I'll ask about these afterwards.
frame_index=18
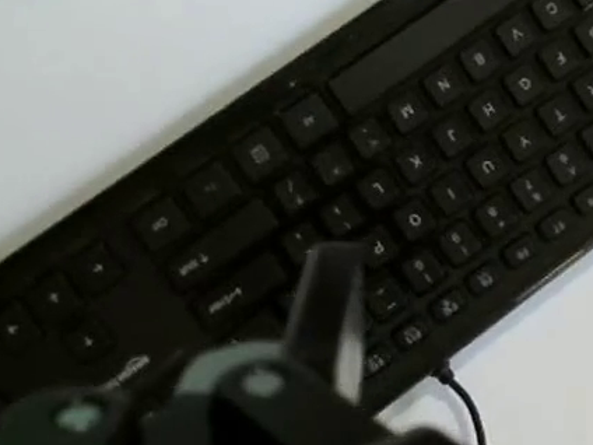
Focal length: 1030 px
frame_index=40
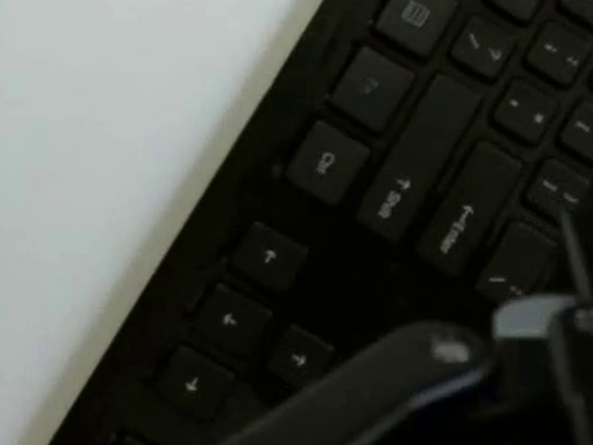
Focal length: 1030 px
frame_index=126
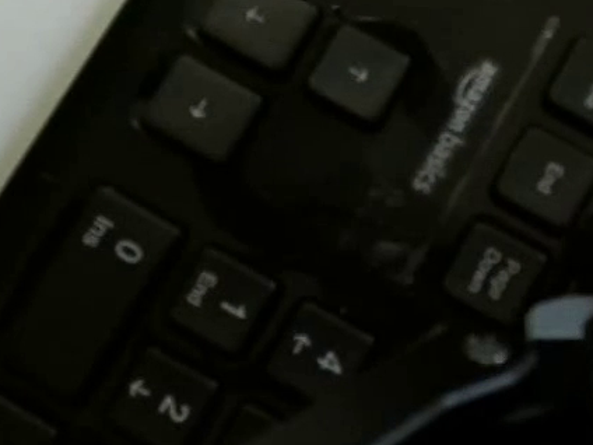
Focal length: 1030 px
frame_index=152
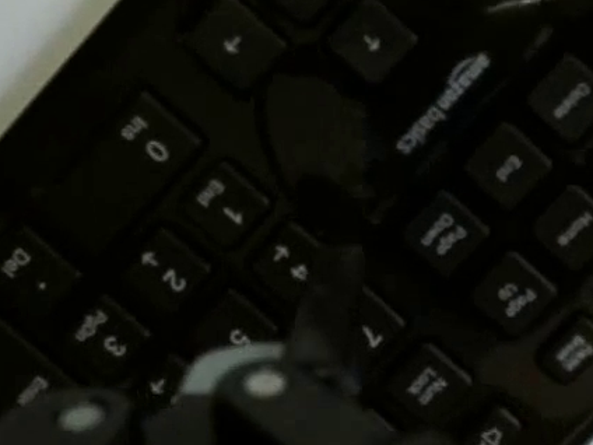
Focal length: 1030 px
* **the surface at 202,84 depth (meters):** 0.22
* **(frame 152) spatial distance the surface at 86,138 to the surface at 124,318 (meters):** 0.04
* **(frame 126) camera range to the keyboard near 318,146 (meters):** 0.18
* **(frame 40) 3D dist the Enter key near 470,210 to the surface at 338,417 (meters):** 0.17
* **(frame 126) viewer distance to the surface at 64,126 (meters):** 0.19
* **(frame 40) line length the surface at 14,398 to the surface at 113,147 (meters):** 0.07
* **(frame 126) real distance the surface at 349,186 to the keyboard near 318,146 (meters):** 0.01
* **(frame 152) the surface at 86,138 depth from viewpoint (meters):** 0.22
